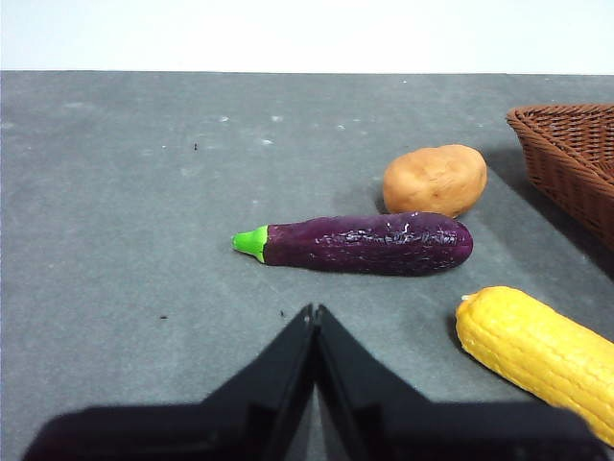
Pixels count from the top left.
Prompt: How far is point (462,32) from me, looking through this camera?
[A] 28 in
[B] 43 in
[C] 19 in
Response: [A]

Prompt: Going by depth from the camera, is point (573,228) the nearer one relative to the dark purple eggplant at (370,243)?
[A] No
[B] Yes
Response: [A]

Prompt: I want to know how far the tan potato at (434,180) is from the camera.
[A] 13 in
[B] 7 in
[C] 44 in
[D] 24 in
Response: [A]

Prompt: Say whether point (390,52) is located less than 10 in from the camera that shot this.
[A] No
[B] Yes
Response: [A]

